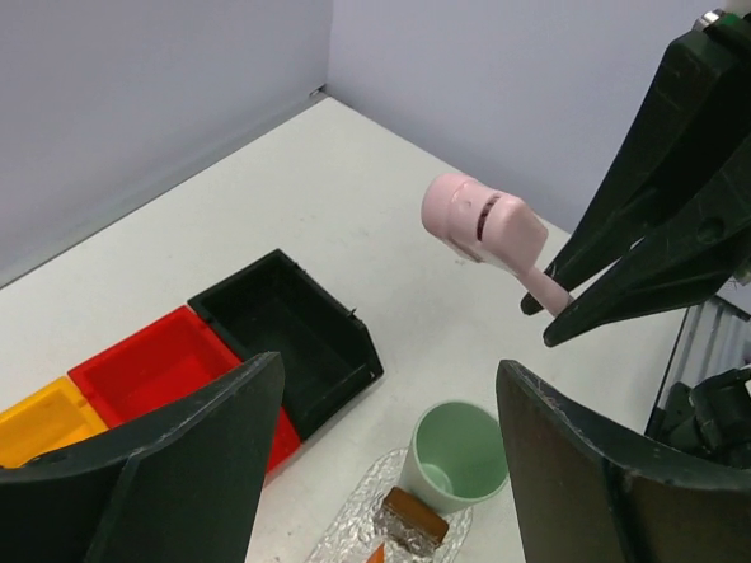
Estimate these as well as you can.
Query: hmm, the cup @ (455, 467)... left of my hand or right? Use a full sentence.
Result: With respect to the fingers, the cup @ (455, 467) is located on the right.
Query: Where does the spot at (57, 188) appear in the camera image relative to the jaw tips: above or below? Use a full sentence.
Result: The spot at (57, 188) appears above the jaw tips in the camera image.
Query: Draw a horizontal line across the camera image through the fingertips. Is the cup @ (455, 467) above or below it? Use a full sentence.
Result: In the camera image, the cup @ (455, 467) is below the fingertips.
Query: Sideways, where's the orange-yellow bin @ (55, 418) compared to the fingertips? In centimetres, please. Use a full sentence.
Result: The left/right displacement of the orange-yellow bin @ (55, 418) relative to the tool tip is 31 cm left.
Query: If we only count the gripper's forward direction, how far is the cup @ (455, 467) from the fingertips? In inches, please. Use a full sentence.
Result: In the gripper's forward direction, the gap from the tips to the cup @ (455, 467) measures 5 in.
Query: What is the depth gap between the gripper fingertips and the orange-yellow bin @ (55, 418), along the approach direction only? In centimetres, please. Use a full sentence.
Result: The axial distance from the jaws to the orange-yellow bin @ (55, 418) is 12 cm.
